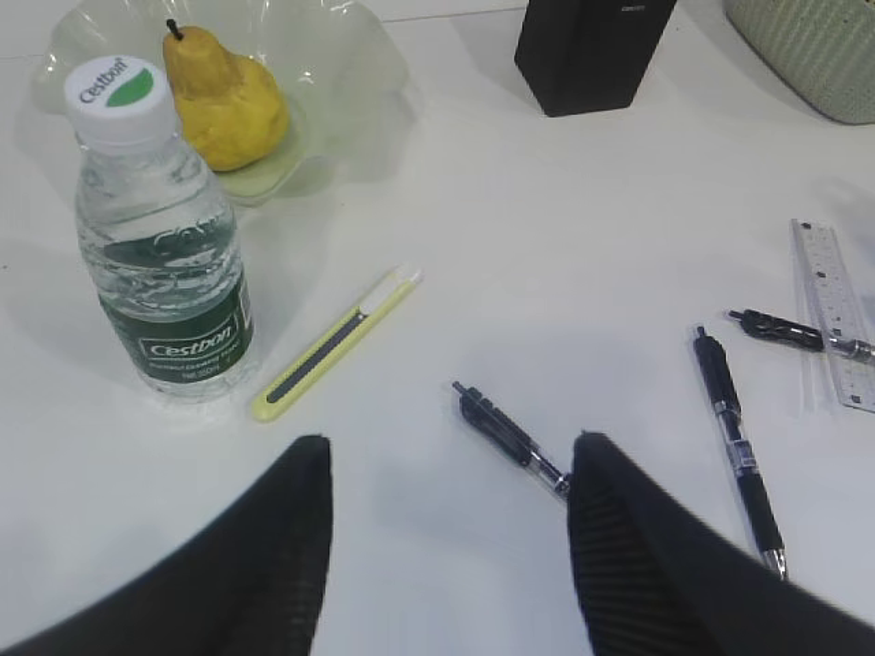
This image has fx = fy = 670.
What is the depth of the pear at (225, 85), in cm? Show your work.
Actual size: about 7.7 cm
Edges: (211, 33), (247, 164)
Apparent size = sqrt((247 - 211)^2 + (164 - 33)^2) = 136 px
Depth = focal length * actual size / apparent size = 670 * 7.7 / 136 = 37.9 cm
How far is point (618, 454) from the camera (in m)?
0.109
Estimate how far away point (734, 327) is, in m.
0.421
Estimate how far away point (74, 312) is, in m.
0.372
